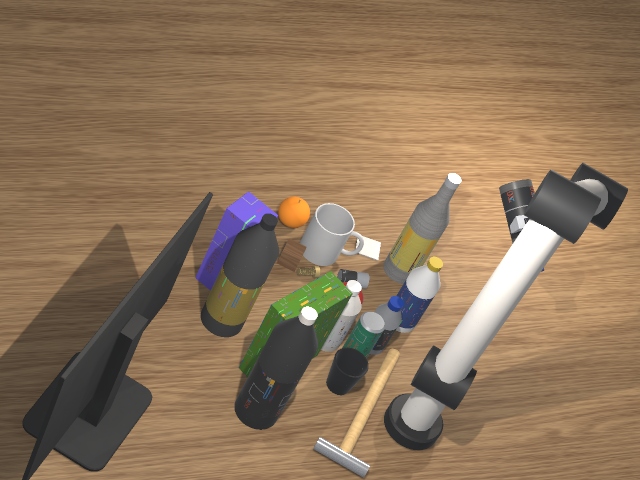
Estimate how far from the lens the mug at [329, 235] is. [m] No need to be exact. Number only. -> 3.1
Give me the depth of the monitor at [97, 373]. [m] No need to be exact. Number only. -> 2.6
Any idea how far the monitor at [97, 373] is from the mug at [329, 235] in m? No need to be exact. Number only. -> 0.7
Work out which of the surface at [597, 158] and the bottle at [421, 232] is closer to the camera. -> bottle at [421, 232]
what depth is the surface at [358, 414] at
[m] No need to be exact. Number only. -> 3.0
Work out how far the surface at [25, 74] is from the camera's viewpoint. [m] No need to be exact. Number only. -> 3.3
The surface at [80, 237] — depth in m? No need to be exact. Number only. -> 3.0
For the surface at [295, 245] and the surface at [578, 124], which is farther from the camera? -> surface at [578, 124]
